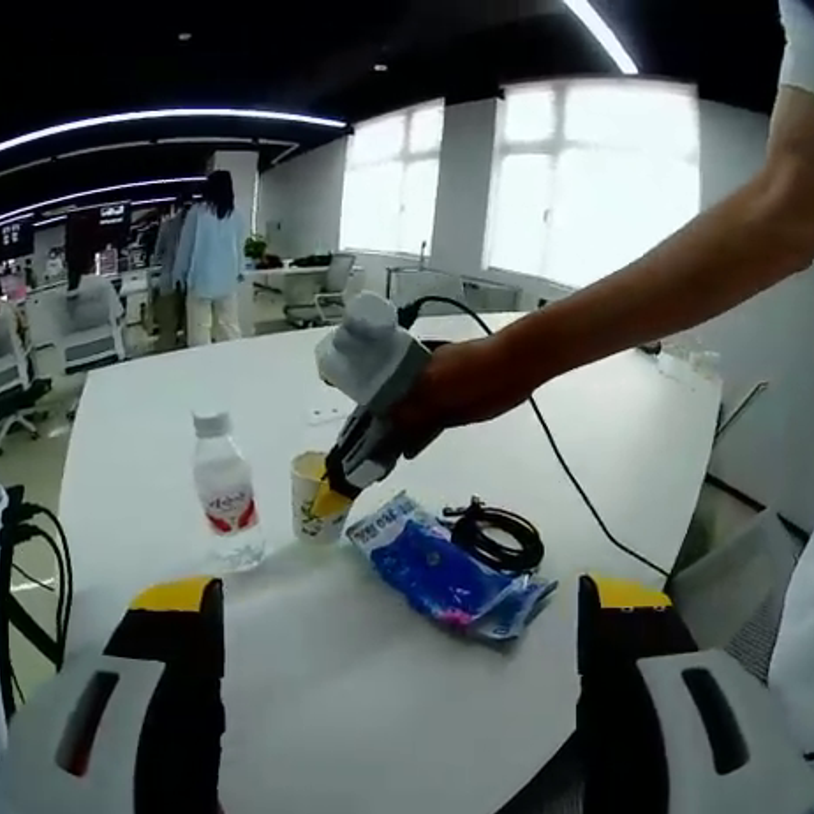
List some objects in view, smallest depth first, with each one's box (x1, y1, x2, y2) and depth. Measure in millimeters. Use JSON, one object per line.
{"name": "clear plastic bottle", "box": [194, 412, 266, 574], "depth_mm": 284}
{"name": "blue plastic packet", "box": [347, 492, 557, 641], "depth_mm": 355}
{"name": "paper cup", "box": [291, 451, 351, 544], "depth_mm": 356}
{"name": "coiled black cable", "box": [442, 497, 544, 574], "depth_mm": 402}
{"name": "office chair", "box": [284, 254, 363, 328], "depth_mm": 3274}

